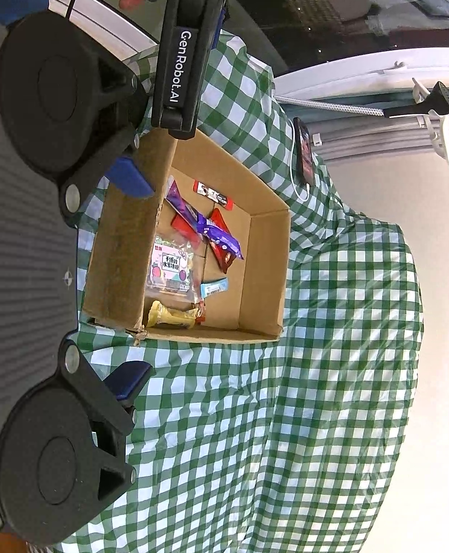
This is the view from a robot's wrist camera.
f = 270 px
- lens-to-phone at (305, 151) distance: 22 inches
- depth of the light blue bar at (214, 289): 20 inches
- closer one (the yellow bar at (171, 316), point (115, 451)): point (115, 451)
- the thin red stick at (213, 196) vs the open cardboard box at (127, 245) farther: the thin red stick
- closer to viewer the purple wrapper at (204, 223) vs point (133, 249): point (133, 249)
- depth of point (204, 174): 18 inches
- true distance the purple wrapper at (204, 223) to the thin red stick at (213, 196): 3 inches
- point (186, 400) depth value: 19 inches
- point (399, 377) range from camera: 25 inches
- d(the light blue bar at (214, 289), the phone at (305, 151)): 15 inches
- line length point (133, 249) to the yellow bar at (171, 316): 5 inches
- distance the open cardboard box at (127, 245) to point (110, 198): 4 inches
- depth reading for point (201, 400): 20 inches
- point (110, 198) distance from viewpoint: 14 inches
